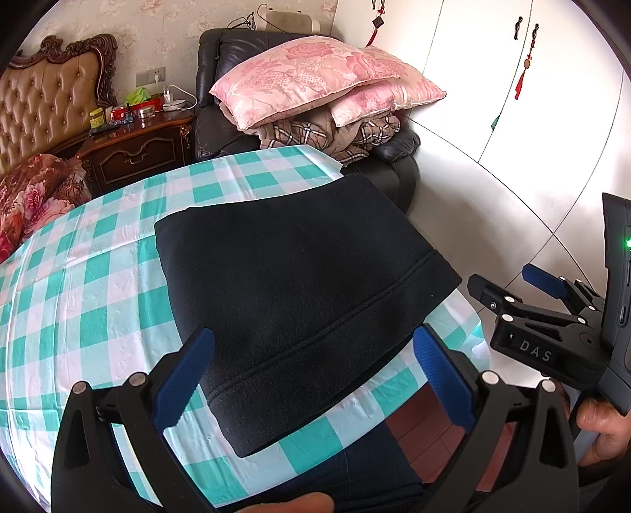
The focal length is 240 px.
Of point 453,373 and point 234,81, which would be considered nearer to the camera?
point 453,373

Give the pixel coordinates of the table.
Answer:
(90,292)

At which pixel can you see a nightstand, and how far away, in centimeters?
(138, 146), 75.4 centimeters

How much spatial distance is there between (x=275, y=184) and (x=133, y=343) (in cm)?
38.2

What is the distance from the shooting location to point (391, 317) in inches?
8.89

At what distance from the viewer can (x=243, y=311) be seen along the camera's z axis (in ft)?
0.709

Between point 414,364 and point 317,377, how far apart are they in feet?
0.479

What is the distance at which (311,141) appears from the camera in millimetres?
736

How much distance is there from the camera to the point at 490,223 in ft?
2.530

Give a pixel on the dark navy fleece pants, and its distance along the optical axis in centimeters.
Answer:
(300,299), 22.9 centimeters

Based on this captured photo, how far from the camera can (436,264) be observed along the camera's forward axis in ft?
0.870

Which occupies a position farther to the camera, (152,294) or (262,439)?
(152,294)

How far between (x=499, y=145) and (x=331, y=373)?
37.07 inches

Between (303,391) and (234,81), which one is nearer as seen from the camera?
(303,391)

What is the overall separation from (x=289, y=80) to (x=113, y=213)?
599 mm

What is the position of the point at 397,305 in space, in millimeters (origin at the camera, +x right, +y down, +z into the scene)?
(83, 46, 233)

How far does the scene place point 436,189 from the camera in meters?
0.958

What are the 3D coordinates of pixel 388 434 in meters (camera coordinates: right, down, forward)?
(0.101, 0.239, 0.260)

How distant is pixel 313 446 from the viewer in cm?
19.2

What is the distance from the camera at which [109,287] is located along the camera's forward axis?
0.866 ft
